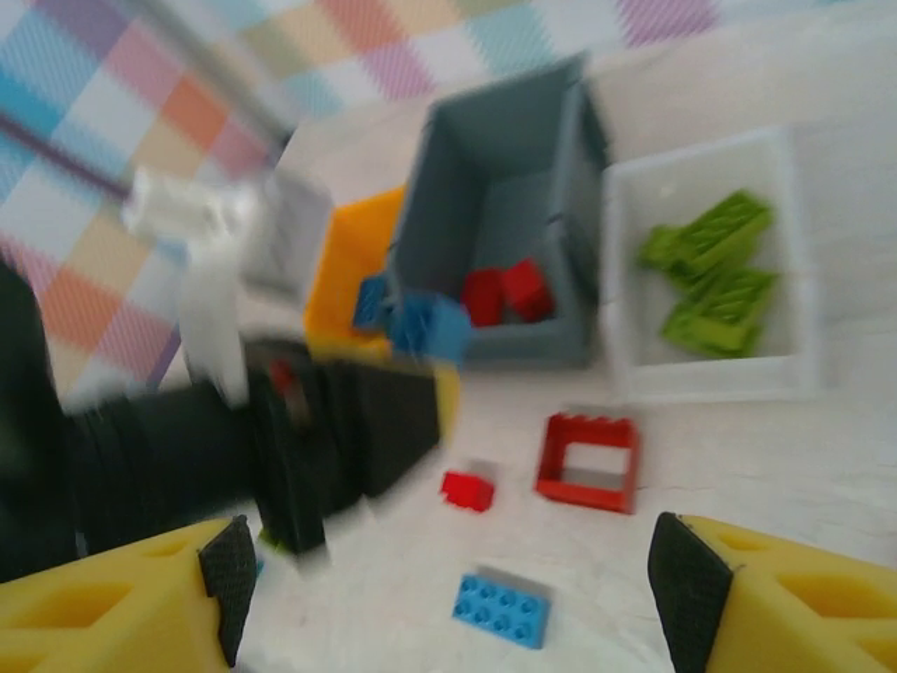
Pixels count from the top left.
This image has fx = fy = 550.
Question: Would pulling the blue lego at column 515, row 616 toward the lime green lego at column 733, row 223 mean dragging it to the right in the image?
Answer: Yes

Question: Does the right half of the photo contain less or more of the lime green lego at column 733, row 223 than the left half?
Answer: More

Question: If the photo is trimmed a little at a time from the top, which of the lime green lego at column 733, row 223 or the blue lego at column 515, row 616 gets cut off first?
Answer: The lime green lego

